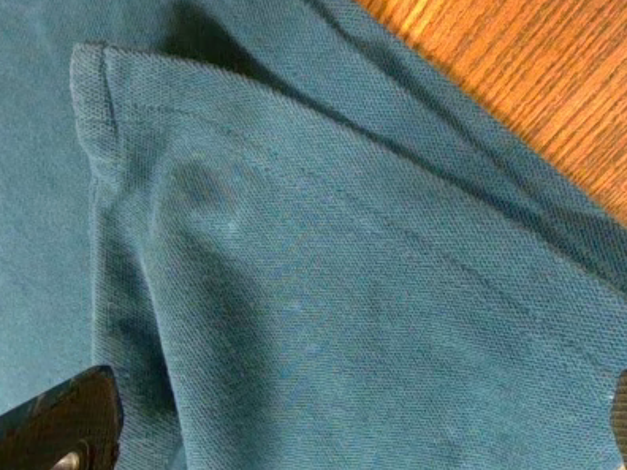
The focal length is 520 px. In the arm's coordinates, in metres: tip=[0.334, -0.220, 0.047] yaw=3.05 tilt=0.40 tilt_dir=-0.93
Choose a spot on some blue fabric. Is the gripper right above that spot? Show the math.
Blue fabric: pixel (377, 303)
Spot straight below the gripper: (432, 301)
Error right in the picture ≈ -0.017 m
Error up in the picture ≈ -0.003 m
Picture right, in the arm's axes = (cos(yaw), sin(yaw)) = (cos(3.05), sin(3.05)) = (-0.996, 0.091)
Picture up, in the arm's axes = (-sin(yaw), cos(yaw)) = (-0.091, -0.996)
Move = error right × picture right + error up × picture up = -0.017 × (-0.996, 0.091) + (-0.003) × (-0.091, -0.996) = (0.017, 0.001) m
New position = tip + move = (0.334, -0.220) + (0.017, 0.001) = (0.351, -0.219) m
Distance to move = √(0.017² + 0.001²) = 0.017 m
Lined up (within 0.02 m)? 0.017 < 0.02, so yes
